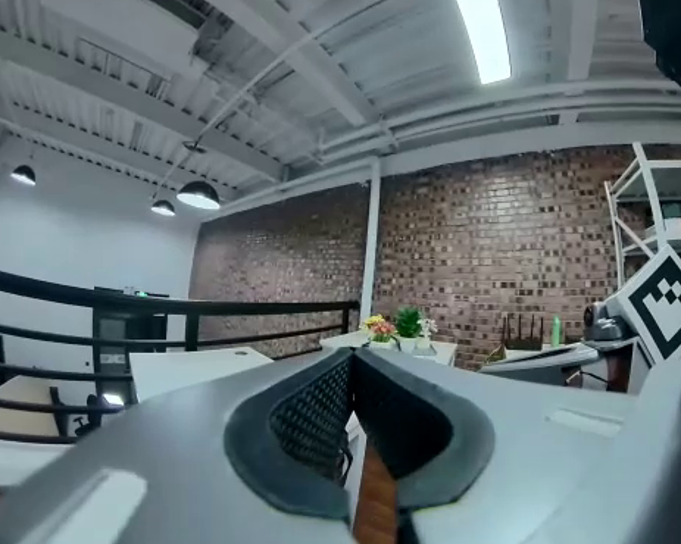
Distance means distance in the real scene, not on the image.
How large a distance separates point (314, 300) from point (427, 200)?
1746mm

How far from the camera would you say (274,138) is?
104.24 inches

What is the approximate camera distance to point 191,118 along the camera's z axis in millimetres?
2074

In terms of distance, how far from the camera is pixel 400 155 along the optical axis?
2177 millimetres

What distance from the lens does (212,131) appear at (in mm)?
2329

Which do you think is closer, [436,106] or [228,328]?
[436,106]

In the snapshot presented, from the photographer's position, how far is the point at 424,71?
135.9 centimetres

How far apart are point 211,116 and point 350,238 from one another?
7.704 ft

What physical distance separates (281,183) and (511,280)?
3300mm

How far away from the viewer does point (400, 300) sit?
2067 millimetres

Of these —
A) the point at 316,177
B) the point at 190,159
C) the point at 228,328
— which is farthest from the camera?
the point at 228,328

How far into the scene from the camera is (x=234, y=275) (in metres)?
4.088

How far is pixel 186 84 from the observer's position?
1584mm

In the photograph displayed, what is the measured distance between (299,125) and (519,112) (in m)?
2.159

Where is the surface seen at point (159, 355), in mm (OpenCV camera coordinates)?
(-786, 385, 817)

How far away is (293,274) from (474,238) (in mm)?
2253

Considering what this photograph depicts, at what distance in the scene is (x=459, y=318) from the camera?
1730mm

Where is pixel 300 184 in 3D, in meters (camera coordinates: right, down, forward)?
(-0.605, -1.296, 3.119)

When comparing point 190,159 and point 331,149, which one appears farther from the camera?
point 190,159

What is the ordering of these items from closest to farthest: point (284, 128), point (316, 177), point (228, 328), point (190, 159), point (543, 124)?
point (543, 124) → point (284, 128) → point (316, 177) → point (190, 159) → point (228, 328)

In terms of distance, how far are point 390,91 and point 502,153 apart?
121.3cm

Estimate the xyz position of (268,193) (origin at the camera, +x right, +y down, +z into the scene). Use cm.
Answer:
(-118.8, -125.9, 338.2)

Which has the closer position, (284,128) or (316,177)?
(284,128)
